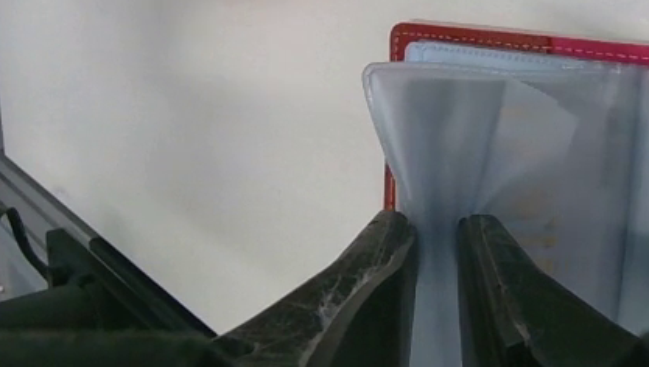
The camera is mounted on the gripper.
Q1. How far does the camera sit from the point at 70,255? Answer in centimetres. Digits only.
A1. 49.9

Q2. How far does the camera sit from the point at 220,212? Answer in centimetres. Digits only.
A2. 32.8

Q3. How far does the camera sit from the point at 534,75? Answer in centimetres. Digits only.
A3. 14.6

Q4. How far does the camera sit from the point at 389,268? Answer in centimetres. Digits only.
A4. 10.7

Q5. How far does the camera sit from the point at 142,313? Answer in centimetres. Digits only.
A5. 41.2

